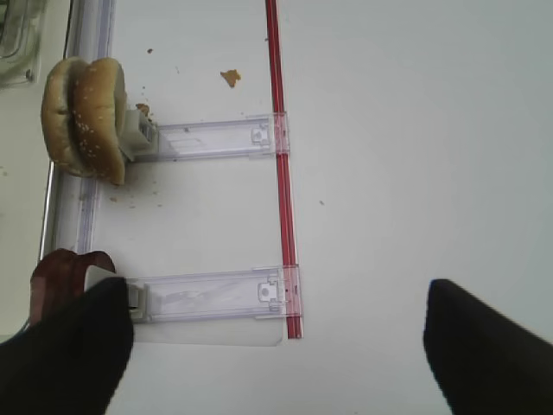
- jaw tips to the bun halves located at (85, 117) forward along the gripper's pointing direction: 177 millimeters
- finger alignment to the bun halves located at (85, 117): left 124 millimeters; up 20 millimeters
